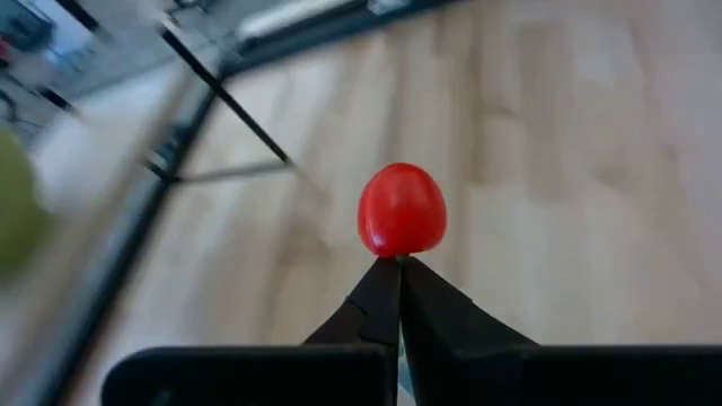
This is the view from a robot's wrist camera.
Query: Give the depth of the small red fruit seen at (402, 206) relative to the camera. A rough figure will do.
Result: I'd estimate 0.10 meters.
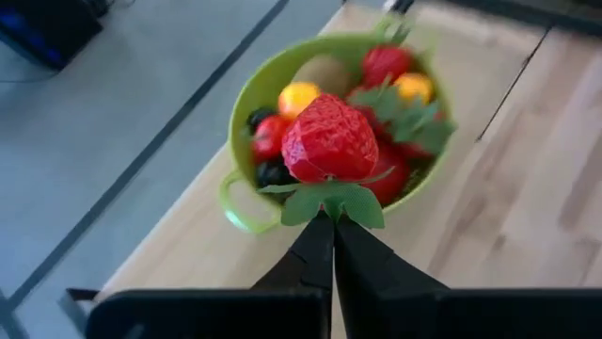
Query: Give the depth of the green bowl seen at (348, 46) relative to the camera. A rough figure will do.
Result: I'd estimate 0.23 meters.
